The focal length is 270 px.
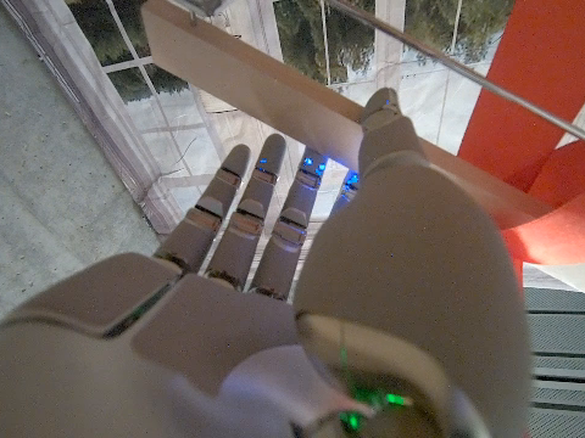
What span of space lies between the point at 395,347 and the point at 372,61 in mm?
500

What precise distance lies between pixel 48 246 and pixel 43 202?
0.285 feet

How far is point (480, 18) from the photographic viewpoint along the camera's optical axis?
40.0cm

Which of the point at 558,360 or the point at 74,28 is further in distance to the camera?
the point at 558,360

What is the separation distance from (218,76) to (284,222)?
0.078 meters

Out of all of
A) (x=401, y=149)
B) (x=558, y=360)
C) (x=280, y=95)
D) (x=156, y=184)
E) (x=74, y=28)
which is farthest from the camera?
(x=558, y=360)

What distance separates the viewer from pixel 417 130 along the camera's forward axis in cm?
51.1

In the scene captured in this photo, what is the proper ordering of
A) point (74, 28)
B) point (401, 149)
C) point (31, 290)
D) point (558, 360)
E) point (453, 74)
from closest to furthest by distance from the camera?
point (401, 149), point (453, 74), point (74, 28), point (31, 290), point (558, 360)

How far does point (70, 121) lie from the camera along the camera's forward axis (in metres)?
0.643

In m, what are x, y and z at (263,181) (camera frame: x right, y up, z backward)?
(-0.016, 0.019, -0.149)

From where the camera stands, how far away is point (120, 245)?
766 mm

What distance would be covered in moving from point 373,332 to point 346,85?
0.507m

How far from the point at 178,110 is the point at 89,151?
304 mm

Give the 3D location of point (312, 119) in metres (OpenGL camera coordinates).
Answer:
(0.010, 0.047, -0.141)

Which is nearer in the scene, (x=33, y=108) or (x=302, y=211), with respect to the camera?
(x=302, y=211)

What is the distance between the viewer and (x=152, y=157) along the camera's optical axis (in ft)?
2.178

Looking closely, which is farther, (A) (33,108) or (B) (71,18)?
(A) (33,108)

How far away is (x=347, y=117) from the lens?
13.3cm

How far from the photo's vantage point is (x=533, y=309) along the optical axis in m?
1.350

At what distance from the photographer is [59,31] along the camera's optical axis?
1.654 ft

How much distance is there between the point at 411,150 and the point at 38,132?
0.768 metres

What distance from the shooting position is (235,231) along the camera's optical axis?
0.407ft

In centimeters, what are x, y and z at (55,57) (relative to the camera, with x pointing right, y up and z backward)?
(-45.7, 28.7, -53.5)
